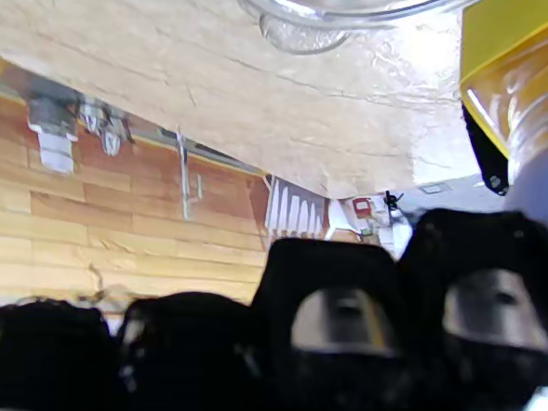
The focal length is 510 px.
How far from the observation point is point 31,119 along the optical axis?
0.590m

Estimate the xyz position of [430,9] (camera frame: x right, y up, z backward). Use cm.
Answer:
(5.1, 6.4, -17.2)

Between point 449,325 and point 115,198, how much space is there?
617mm

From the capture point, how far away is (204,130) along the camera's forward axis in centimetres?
62.5

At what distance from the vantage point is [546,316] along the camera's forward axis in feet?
0.295

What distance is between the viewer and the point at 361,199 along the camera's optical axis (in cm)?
109.0

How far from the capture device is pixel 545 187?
126 millimetres

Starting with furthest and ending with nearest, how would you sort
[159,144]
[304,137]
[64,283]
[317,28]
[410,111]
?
[159,144]
[304,137]
[410,111]
[64,283]
[317,28]

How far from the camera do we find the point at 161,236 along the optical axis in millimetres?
700

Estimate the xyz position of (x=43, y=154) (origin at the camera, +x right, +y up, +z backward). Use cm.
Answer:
(-26.8, 5.9, -58.7)

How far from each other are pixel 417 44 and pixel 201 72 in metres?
0.196

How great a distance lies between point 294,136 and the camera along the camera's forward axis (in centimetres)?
65.3

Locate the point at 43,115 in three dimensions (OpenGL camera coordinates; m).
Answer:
(-0.275, 0.106, -0.604)

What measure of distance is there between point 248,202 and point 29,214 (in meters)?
0.407

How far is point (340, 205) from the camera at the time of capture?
104.2cm

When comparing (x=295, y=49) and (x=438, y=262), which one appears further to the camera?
(x=295, y=49)

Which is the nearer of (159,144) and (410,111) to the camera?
(410,111)

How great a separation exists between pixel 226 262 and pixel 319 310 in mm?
719

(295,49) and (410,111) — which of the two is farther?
(410,111)

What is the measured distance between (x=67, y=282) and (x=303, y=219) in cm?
49.5

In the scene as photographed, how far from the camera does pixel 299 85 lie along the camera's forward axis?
51.9 cm

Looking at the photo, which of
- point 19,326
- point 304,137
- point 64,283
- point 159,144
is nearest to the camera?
point 19,326
